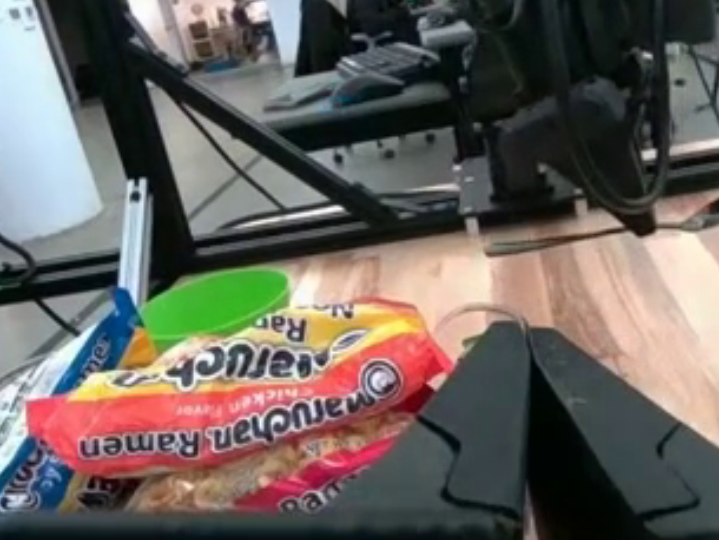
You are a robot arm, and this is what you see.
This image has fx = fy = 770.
Prompt: the camera and pixel (x=309, y=253) less than 100 centimeters apart?
[A] Yes
[B] No
Response: [A]

Prompt: How far away from the viewer does pixel (x=526, y=376) sit?
[A] 8.5 centimeters
[B] 5.1 centimeters
[C] 3.1 centimeters
Response: [A]

Prompt: What is the distance between the camera and pixel (x=427, y=194)?
[A] 86.1 centimeters
[B] 54.6 centimeters
Response: [A]

Prompt: Give the depth of pixel (x=618, y=458) relative to the camera.
[A] 6.6 centimeters
[B] 10.1 centimeters
[C] 23.8 centimeters
[D] 15.5 centimeters
Response: [A]

Prompt: Please tell me the depth of pixel (x=550, y=279) as seen from the camera.
[A] 60.7 centimeters
[B] 292.7 centimeters
[C] 133.3 centimeters
[D] 643.0 centimeters
Response: [A]

Prompt: How far back from the lens is pixel (x=430, y=439)?
[A] 3.5 centimeters
[B] 5.0 centimeters
[C] 7.1 centimeters
[D] 2.5 centimeters
Response: [C]

Prompt: Pixel (x=12, y=201): more than 700 centimeters from the lens or not?
[A] No
[B] Yes
Response: [A]

Prompt: Say how far pixel (x=618, y=458) is from pixel (x=550, y=279).
[A] 35.2 centimeters
[B] 55.7 centimeters
[C] 88.2 centimeters
[D] 22.2 centimeters
Response: [B]

